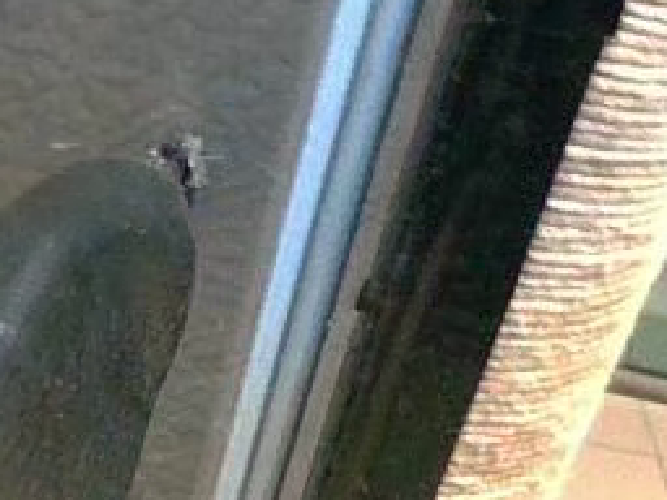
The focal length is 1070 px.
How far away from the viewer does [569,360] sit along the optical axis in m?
0.11

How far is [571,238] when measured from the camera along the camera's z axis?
0.10m

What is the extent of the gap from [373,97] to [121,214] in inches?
1.00

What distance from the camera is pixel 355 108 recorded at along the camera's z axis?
0.315 feet

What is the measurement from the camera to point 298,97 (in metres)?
0.11

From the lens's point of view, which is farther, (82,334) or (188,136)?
(188,136)

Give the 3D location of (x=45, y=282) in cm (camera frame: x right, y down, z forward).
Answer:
(-1.9, 0.2, 7.3)

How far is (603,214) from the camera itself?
0.10 meters

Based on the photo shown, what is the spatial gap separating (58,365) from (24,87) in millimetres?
46

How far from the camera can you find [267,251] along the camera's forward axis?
11.2 cm

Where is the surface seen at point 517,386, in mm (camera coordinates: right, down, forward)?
(19, 14, 111)

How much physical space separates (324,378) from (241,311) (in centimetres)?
1.2

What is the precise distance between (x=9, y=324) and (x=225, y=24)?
4.4 centimetres

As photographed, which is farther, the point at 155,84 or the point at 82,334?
the point at 155,84

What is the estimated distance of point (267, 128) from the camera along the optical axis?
0.357ft

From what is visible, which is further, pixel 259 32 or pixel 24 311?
pixel 259 32

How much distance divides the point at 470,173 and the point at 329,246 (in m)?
0.02

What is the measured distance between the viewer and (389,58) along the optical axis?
3.66 inches

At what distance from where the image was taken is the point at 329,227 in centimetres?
10.5

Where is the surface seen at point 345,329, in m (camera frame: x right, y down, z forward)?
(0.001, 0.008, 0.113)
